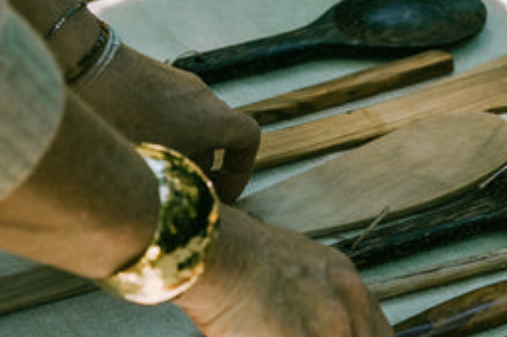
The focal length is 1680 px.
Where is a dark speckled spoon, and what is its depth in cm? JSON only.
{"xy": [355, 29], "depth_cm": 99.7}
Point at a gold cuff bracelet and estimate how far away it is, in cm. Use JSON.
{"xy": [171, 231], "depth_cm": 68.0}
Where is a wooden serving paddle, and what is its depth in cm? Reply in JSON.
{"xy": [389, 175], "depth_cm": 88.0}
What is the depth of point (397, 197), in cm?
86.5
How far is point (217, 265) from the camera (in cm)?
69.6
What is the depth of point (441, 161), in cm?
88.4
